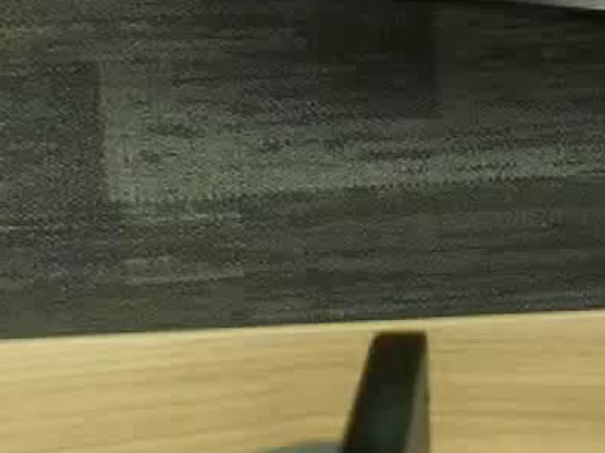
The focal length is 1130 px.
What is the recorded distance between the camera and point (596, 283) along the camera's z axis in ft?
4.84

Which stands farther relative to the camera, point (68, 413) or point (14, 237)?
point (14, 237)

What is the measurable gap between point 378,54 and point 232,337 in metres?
1.10

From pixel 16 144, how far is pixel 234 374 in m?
1.15

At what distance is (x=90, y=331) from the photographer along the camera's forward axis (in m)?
1.50

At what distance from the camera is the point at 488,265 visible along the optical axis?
147.8cm

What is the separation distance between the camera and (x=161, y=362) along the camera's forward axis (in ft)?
1.34

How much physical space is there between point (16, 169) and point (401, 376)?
140.9cm

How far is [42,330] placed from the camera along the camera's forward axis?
1503mm

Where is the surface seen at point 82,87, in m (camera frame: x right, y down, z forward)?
(-0.265, -0.174, 1.492)

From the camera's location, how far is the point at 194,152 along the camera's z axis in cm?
149.0

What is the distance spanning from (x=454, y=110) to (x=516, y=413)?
1097 millimetres

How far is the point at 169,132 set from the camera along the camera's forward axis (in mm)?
1490

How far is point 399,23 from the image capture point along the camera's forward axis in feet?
4.83

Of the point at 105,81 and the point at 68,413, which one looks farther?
the point at 105,81

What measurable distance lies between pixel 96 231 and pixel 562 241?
1.948 ft

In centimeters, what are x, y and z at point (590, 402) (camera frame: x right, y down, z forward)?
(10.5, 6.5, 40.6)

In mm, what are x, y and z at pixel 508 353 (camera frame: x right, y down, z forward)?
(74, 46, 406)

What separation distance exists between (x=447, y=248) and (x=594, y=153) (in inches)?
9.20

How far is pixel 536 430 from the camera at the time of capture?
0.41m
